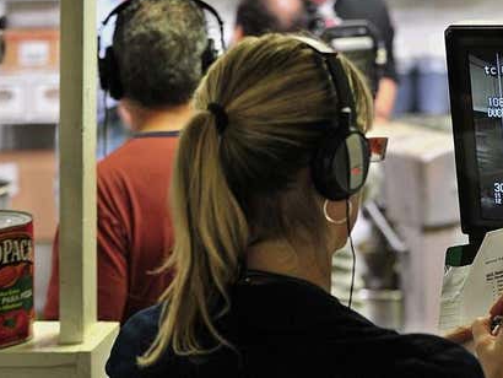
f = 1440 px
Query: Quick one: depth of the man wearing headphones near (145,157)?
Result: 2.56 meters.
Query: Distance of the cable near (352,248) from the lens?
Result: 1.99 meters.
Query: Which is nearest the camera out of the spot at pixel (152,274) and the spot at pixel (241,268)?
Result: The spot at pixel (241,268).
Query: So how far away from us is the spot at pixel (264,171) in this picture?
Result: 1.85 meters.
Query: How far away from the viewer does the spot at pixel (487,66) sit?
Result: 1.97 meters.
